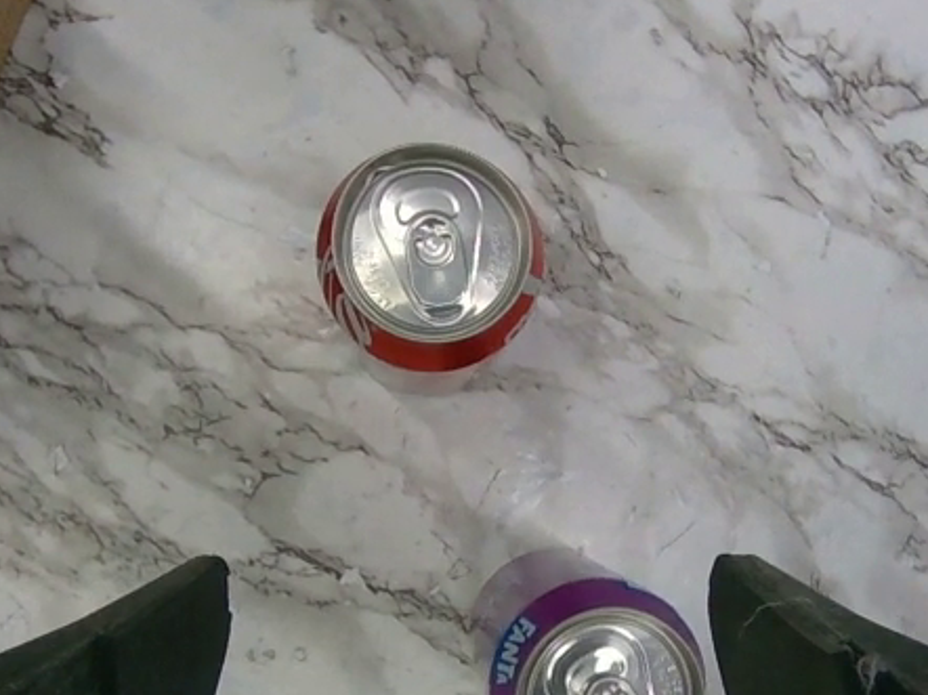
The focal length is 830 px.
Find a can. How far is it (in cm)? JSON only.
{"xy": [595, 662], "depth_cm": 23.0}
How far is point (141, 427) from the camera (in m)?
0.325
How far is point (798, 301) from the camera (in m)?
0.355
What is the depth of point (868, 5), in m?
0.357
